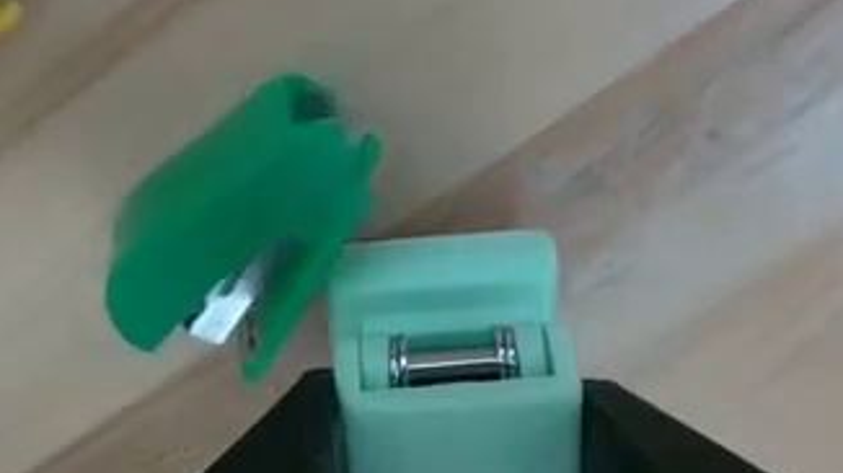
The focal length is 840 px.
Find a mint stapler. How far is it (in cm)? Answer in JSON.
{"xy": [446, 443], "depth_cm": 9.5}
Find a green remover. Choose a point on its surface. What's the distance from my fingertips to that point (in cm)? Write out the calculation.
Where the fingertips would meet: at (453, 403), depth ≈ 11.0 cm
Green remover: at (236, 249), depth ≈ 10.3 cm
Ahead = object depth - fingertip depth = 10.3 - 11.0 = -0.7 cm
Right of the fingertips ≈ -2.7 cm
Down from the fingertips ≈ -2.0 cm
Total distance = √(ahead² + right² + down²) = √((-0.7)² + (-2.7)² + (-2.0)²) = 3.4 cm
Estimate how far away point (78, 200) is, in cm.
11.5
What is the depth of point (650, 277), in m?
0.136
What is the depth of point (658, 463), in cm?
7.9
